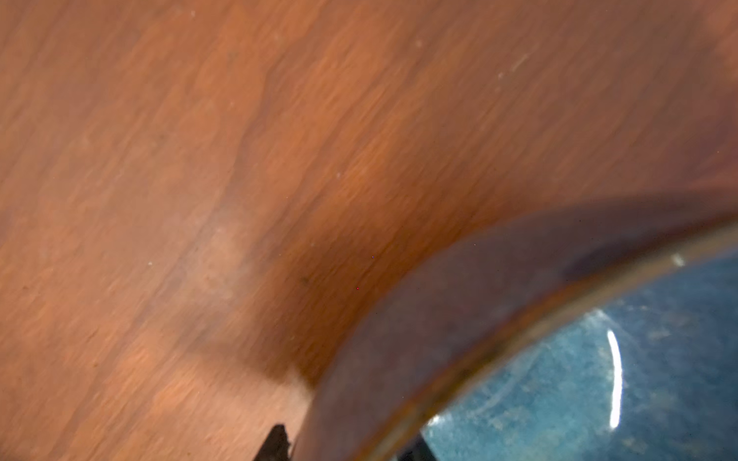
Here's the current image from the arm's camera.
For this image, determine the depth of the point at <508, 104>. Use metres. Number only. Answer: 0.100
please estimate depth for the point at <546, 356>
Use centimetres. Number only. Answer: 11.0
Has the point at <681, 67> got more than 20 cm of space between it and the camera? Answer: No.
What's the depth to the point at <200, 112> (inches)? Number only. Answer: 3.4
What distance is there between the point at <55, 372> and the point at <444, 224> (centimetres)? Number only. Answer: 12.9
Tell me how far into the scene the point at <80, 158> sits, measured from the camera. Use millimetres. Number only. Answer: 84
